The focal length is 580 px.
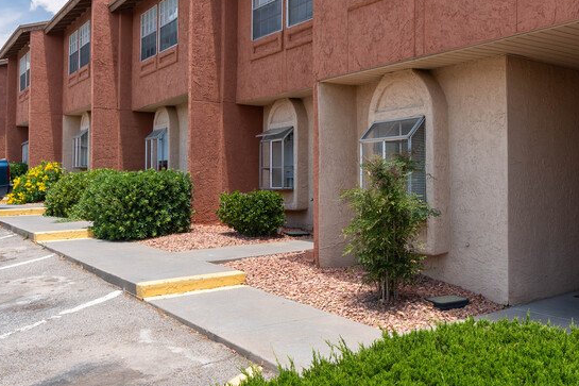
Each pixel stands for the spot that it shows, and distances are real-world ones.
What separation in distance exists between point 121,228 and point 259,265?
178 inches

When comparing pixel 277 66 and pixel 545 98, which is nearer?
pixel 545 98

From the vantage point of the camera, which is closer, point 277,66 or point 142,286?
point 142,286

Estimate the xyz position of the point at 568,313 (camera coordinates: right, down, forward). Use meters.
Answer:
(3.25, 1.40, 6.45)

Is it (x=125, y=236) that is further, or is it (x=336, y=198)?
(x=125, y=236)

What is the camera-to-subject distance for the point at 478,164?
23.9ft

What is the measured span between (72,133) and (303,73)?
1642 centimetres

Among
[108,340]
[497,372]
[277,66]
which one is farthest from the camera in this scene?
[277,66]

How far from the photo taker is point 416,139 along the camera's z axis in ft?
26.0

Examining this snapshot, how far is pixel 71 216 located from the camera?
53.8 feet

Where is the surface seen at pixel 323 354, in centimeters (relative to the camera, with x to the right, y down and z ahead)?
(33, 144, 530)

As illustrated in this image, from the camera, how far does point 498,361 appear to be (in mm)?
2899

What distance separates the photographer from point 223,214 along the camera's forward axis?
13.2 m

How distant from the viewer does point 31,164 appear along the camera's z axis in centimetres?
2649

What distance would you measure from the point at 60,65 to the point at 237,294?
68.7 ft

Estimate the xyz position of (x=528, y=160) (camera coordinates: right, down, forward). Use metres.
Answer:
(3.04, -0.42, 7.02)

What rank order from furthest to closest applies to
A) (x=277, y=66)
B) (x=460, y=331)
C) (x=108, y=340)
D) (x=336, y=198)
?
(x=277, y=66)
(x=336, y=198)
(x=108, y=340)
(x=460, y=331)

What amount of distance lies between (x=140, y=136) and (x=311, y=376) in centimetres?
1782

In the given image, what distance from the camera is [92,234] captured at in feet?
44.9

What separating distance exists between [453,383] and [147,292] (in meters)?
5.91

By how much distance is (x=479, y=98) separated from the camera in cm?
725

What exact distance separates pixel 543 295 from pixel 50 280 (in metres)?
7.27

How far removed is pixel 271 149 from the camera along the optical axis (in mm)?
13941
